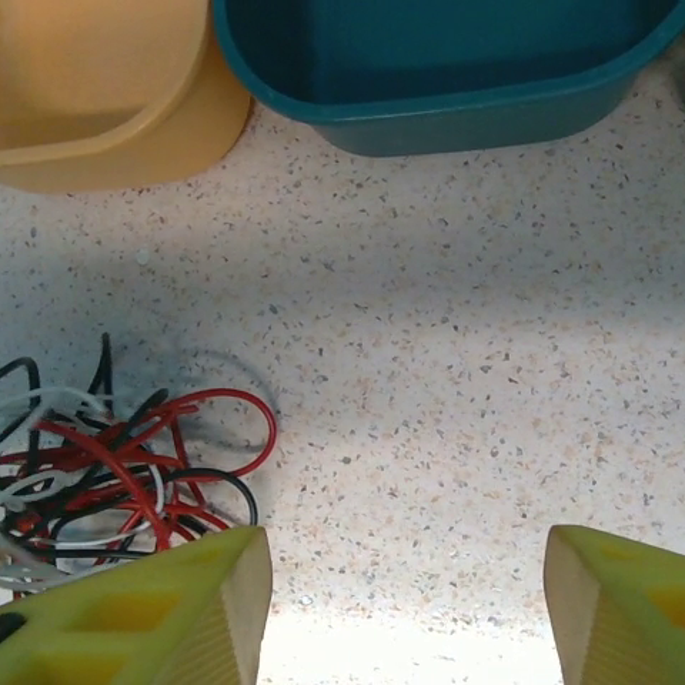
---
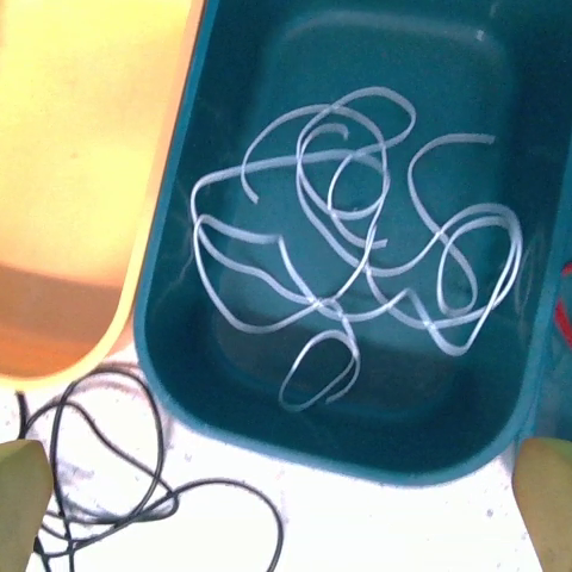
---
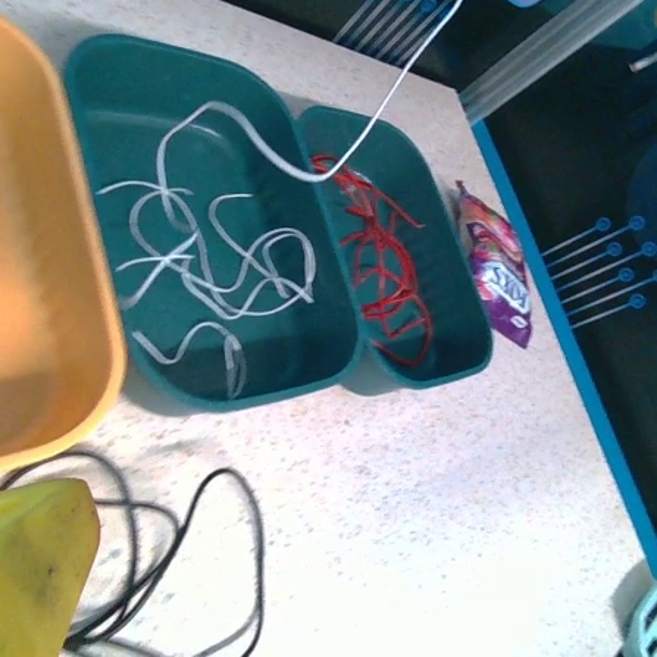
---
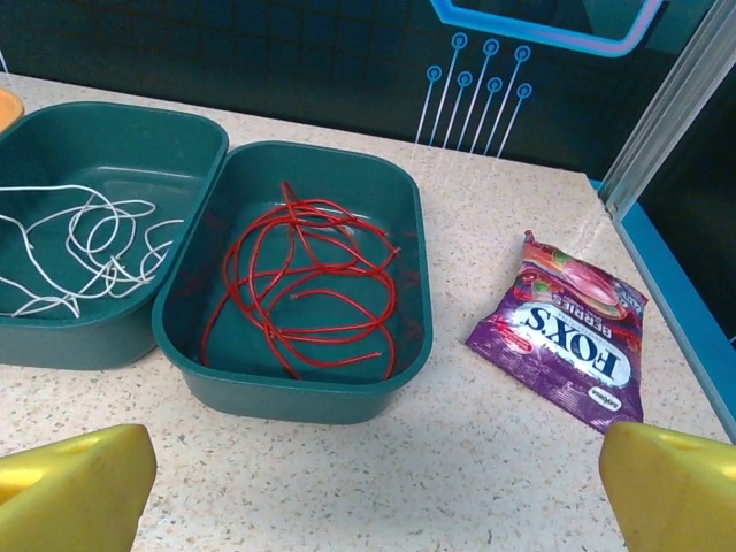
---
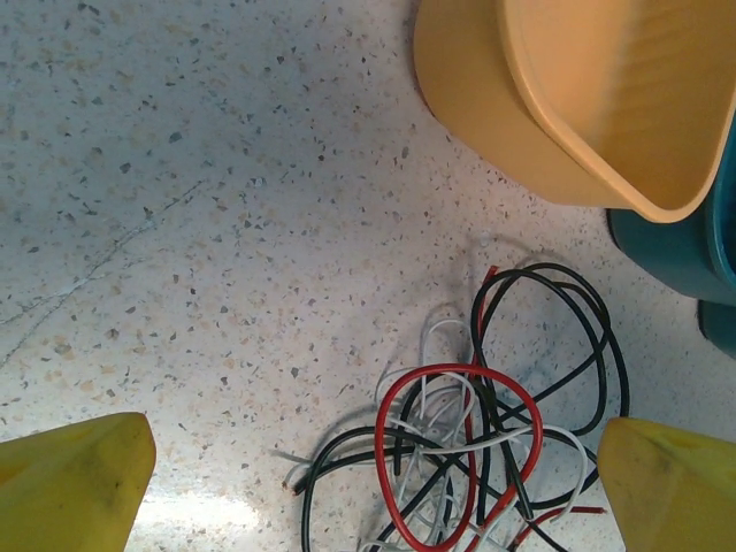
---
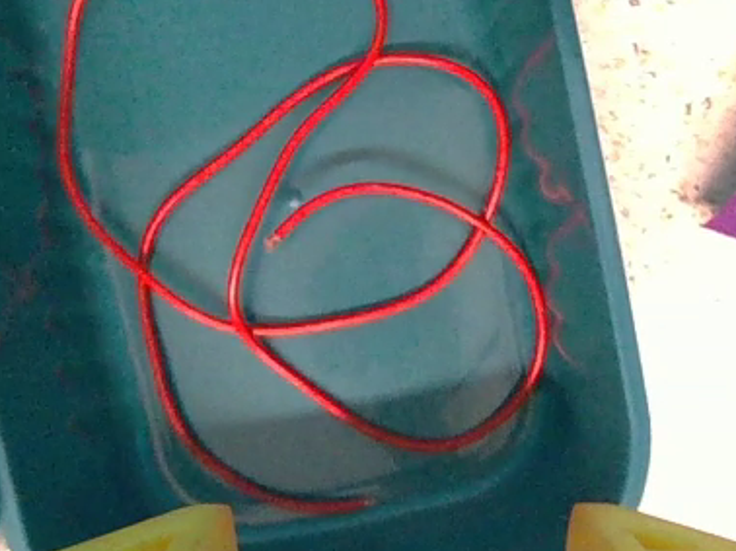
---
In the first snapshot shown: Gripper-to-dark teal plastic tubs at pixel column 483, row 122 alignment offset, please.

0.027 meters to the right and 0.057 meters up, roughly.

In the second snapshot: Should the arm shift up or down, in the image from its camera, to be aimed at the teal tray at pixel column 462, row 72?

Up, in the camera frame.

